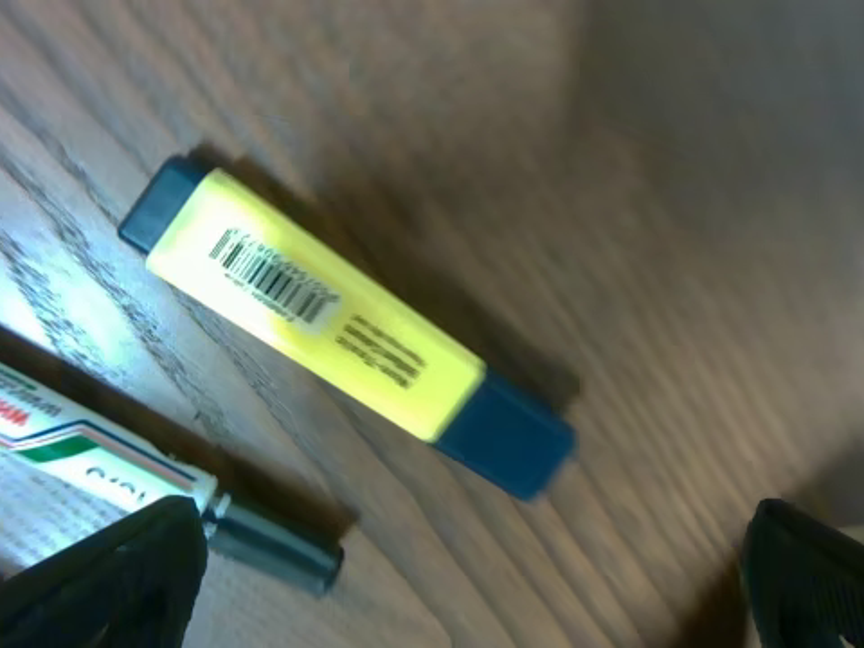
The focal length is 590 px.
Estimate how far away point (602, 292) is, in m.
0.159
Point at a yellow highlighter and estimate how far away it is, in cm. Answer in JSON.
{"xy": [231, 251], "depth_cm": 12.0}
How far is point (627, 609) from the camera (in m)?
0.191
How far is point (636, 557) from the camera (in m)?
0.186
